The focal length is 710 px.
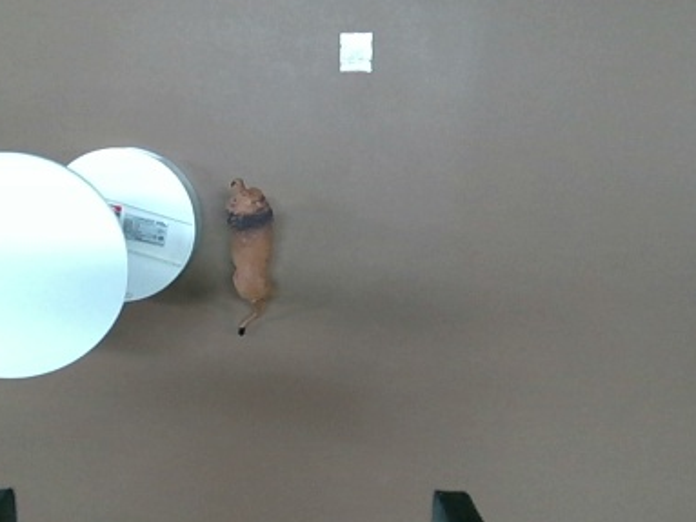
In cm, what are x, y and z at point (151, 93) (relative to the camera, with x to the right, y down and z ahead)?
(-15.3, -13.0, 53.2)

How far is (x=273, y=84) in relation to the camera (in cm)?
53.9

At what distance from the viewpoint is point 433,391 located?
1.941ft

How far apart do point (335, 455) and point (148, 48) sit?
36.3 centimetres

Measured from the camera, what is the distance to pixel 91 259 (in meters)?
0.343

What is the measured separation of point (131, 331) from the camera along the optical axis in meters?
0.563

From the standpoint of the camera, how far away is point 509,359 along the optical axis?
592 mm

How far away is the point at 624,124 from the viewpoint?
1.859 feet

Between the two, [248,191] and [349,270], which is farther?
[349,270]

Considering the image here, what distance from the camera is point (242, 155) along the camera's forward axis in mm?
547

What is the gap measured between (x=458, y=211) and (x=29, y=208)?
1.113ft

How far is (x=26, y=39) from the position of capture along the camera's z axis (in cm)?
51.6

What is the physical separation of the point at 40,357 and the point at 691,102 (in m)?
0.505

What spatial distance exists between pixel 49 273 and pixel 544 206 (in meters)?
0.385

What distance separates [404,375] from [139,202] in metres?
0.254

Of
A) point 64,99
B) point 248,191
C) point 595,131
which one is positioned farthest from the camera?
point 595,131

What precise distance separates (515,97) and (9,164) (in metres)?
0.380

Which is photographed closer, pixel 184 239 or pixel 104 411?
pixel 184 239

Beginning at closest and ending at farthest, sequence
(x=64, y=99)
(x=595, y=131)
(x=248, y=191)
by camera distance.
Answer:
(x=248, y=191) → (x=64, y=99) → (x=595, y=131)

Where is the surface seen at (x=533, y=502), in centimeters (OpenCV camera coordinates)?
(15.3, 20.2, 61.5)

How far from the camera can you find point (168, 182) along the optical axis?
51.3 centimetres

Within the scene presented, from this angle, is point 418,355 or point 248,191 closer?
point 248,191

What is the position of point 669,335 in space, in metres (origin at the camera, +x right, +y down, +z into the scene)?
(0.257, 0.060, 0.599)
